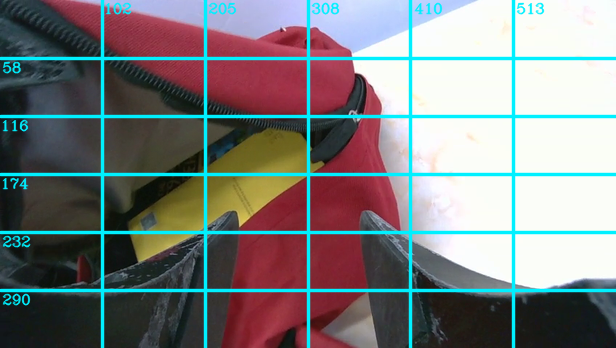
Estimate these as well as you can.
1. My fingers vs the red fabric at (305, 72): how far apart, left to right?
right by 0.1 in
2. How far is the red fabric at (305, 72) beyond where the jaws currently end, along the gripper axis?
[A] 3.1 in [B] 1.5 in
A
